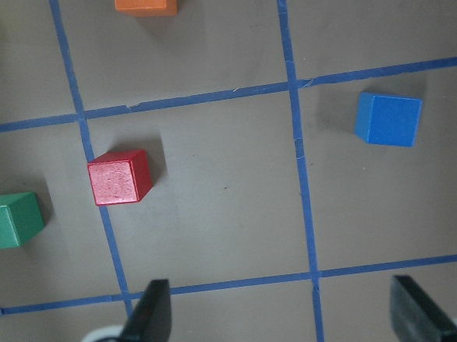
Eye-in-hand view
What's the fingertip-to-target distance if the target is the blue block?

approximately 25.7 cm

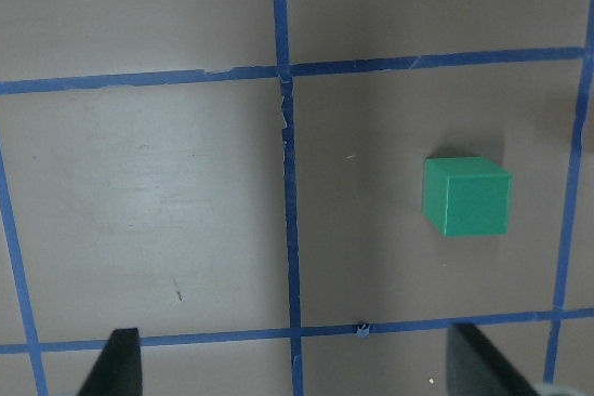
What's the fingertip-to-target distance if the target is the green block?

approximately 25.9 cm

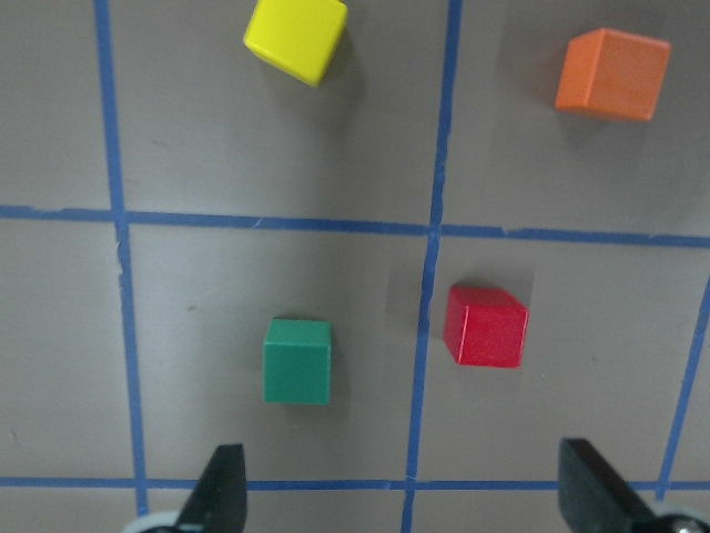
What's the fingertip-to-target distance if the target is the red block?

approximately 26.9 cm

